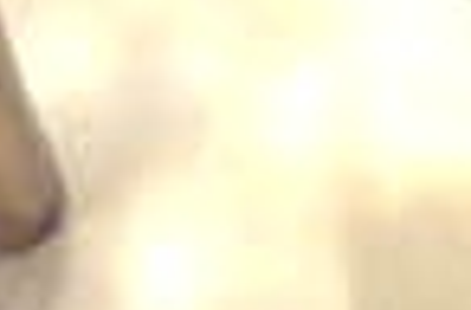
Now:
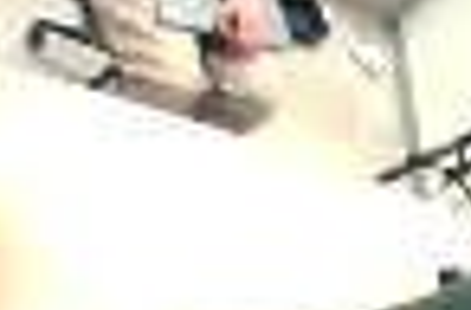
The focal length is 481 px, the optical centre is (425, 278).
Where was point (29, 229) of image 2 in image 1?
[166, 62]
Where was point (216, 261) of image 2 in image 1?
[381, 99]
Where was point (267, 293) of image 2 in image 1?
[440, 138]
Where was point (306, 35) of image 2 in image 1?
out of view
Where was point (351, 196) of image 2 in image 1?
out of view
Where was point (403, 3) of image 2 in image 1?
out of view
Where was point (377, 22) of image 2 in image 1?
out of view
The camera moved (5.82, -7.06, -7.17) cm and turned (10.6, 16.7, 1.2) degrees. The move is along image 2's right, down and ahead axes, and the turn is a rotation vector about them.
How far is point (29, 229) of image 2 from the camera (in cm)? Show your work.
Match in image 1: (166, 62)
Lens distortion: too large to triangulate
Depth by eye: about 38.6 cm
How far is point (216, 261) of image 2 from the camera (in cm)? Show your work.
Match in image 1: (381, 99)
Lens distortion: too large to triangulate
Depth by eye: about 52.5 cm
